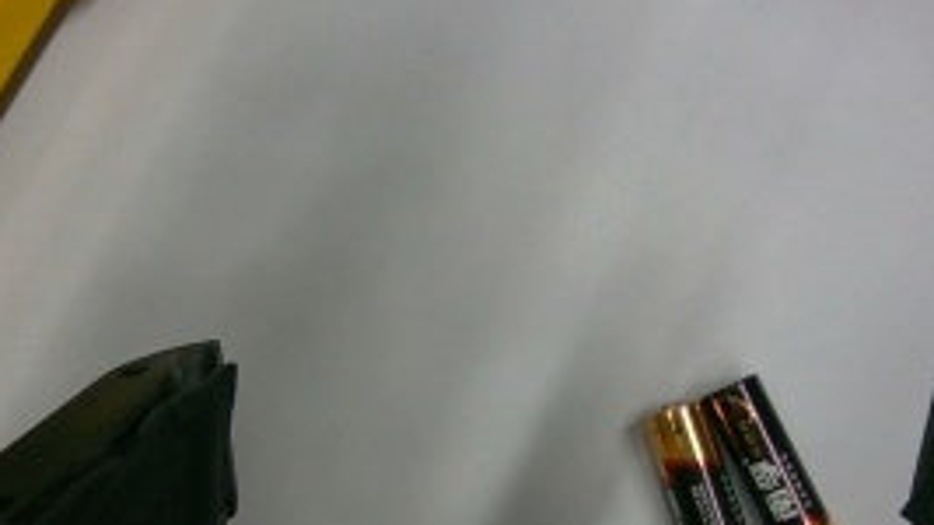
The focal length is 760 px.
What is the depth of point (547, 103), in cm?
19.2
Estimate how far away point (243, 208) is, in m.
0.187
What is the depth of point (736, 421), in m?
0.169
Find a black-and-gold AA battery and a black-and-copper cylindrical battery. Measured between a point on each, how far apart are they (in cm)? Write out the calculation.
Black-and-gold AA battery: pixel (736, 407), depth ≈ 16.9 cm
Black-and-copper cylindrical battery: pixel (708, 509), depth ≈ 16.5 cm
Gap in the image plane ≈ 2.3 cm
Depth gap = 16.9 - 16.5 = 0.4 cm
Total distance = sqrt(gap in the image plane^2 + depth gap^2) = sqrt(2.3^2 + 0.4^2) = 2.3 cm
